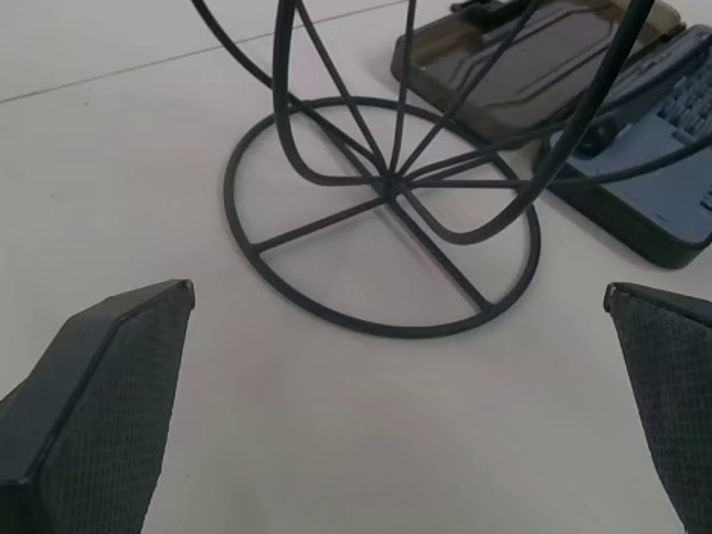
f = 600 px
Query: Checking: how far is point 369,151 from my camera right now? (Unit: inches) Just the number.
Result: 10.5
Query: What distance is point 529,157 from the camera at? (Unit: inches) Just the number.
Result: 11.2
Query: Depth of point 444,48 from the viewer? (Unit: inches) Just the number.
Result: 12.5
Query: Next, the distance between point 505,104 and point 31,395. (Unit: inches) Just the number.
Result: 10.8
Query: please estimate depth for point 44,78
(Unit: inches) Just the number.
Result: 10.4
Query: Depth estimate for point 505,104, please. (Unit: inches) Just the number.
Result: 11.7
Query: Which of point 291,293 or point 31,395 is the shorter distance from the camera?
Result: point 31,395
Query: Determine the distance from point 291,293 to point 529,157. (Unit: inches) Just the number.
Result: 5.6
